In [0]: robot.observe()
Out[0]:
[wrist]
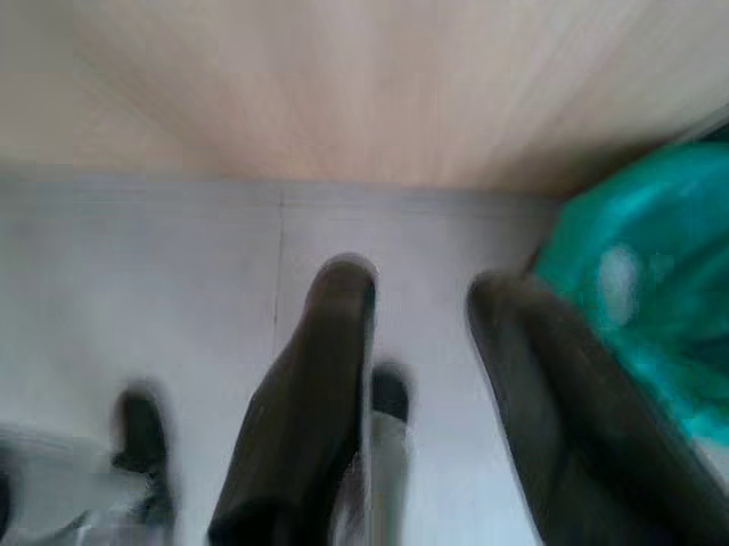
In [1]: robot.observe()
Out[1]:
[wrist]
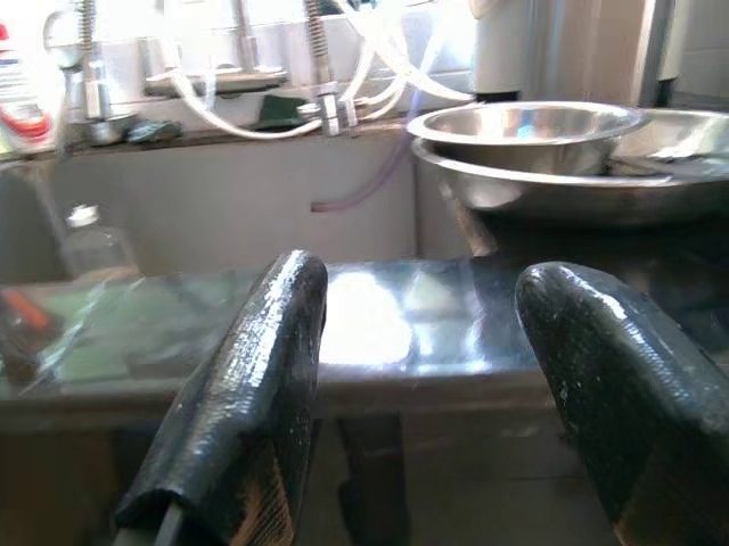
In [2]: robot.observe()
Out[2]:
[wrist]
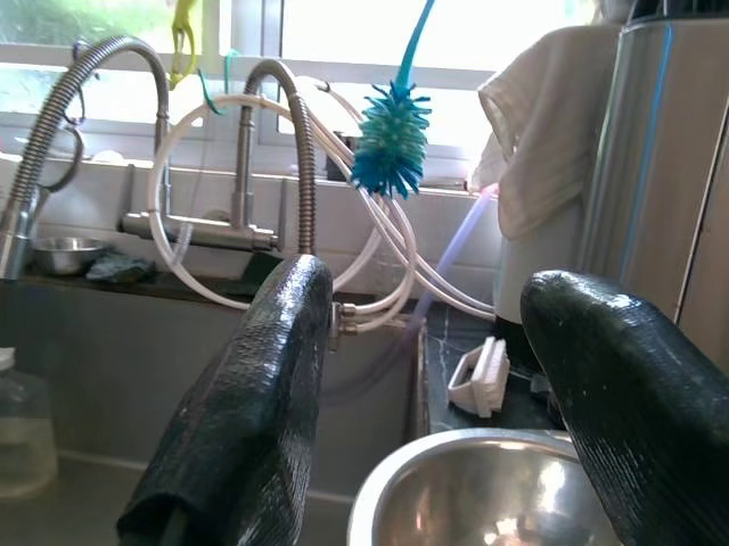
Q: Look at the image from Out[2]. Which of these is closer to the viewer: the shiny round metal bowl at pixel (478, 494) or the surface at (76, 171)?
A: the shiny round metal bowl at pixel (478, 494)
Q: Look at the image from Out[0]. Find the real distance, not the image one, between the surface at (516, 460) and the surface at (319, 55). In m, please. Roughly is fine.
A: 0.26 meters
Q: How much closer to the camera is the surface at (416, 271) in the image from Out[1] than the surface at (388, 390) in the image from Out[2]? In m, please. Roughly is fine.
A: 0.30 meters
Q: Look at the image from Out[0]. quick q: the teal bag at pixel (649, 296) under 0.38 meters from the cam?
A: no
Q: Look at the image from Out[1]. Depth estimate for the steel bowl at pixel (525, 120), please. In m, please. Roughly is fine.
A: 0.30 meters
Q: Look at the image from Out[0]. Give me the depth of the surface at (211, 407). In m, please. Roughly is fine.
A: 0.61 meters
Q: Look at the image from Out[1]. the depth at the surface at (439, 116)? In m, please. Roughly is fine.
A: 0.29 meters
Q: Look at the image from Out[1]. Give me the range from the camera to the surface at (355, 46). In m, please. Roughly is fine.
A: 0.60 meters
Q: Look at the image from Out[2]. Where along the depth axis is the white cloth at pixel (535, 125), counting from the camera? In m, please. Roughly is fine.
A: 0.34 meters
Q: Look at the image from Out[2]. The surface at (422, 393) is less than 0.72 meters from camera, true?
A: yes
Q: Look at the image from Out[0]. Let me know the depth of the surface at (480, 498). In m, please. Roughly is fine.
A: 0.58 meters
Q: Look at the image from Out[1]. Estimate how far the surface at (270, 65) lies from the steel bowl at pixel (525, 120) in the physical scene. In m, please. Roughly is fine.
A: 0.40 meters
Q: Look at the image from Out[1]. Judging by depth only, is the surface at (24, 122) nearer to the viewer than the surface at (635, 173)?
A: no
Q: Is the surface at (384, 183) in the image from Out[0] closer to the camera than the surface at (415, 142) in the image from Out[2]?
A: no
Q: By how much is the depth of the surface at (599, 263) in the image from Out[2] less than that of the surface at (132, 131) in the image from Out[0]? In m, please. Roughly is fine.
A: 0.18 meters
